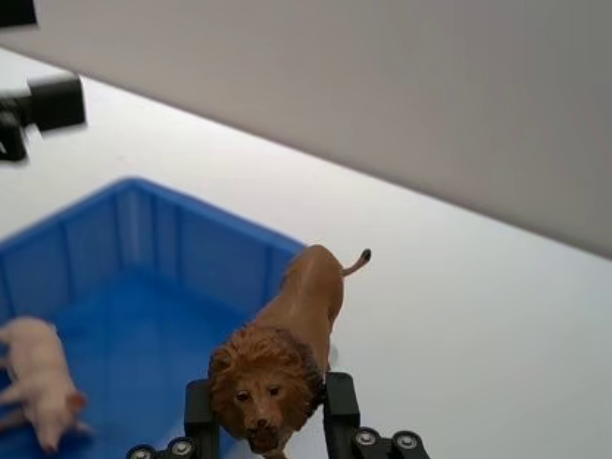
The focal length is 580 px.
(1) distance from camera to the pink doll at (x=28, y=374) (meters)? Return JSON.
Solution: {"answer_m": 0.30}
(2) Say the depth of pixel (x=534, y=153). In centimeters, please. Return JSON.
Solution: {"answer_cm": 53}
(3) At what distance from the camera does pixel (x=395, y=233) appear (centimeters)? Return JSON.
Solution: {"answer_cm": 53}
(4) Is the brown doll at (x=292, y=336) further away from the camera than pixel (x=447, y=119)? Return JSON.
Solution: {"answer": false}
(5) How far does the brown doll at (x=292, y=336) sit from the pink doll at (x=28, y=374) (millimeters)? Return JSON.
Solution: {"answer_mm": 200}
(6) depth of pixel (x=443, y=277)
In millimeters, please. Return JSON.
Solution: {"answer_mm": 478}
